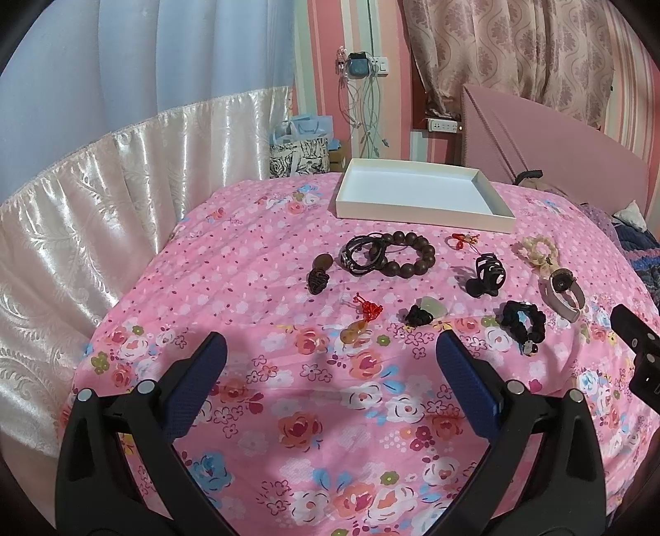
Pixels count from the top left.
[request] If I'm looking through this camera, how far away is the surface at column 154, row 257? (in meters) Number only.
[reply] 0.390
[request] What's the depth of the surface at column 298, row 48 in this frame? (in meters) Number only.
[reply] 0.846
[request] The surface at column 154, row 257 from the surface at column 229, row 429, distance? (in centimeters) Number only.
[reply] 35.2
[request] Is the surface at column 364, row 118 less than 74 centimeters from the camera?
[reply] no
